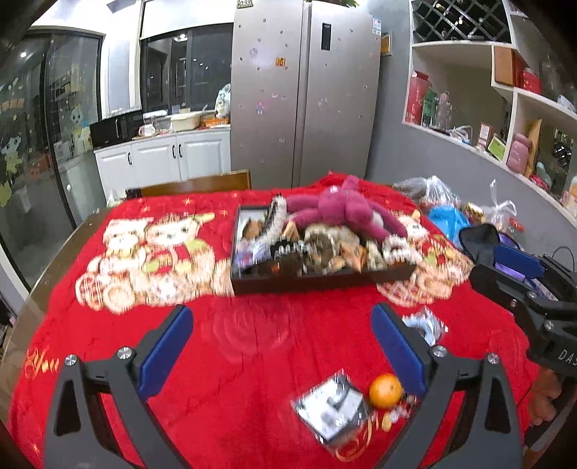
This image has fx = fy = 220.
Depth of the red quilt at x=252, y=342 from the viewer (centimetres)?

About 26 cm.

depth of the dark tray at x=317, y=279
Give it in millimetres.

Around 317 mm.

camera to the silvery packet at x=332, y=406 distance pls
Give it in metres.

Estimated at 0.19 m.

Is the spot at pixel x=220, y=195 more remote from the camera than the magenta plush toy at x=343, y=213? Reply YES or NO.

YES

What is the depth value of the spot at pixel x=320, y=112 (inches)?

Around 45 in.

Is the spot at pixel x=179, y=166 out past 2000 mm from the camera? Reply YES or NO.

NO

